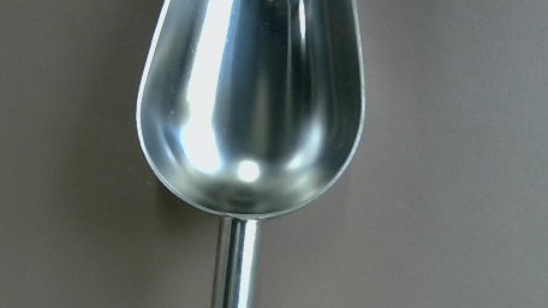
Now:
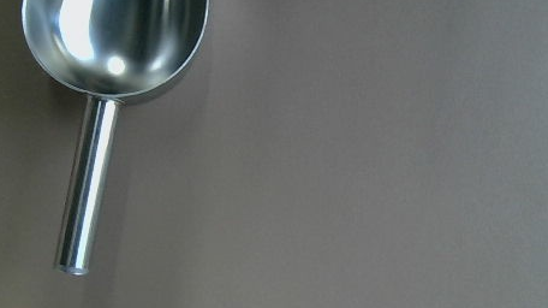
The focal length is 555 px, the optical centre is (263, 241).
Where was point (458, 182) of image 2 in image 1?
out of view
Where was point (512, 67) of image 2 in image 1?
out of view
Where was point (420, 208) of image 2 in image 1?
out of view
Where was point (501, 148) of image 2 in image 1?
out of view
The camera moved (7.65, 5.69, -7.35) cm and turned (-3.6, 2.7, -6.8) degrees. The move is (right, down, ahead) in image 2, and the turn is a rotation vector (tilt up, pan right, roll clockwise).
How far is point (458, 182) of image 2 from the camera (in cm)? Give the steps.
In image 1: out of view, so can't triangulate
Estimated depth ≈ 33.2 cm
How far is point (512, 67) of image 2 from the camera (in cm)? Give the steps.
In image 1: out of view, so can't triangulate
Estimated depth ≈ 32.2 cm
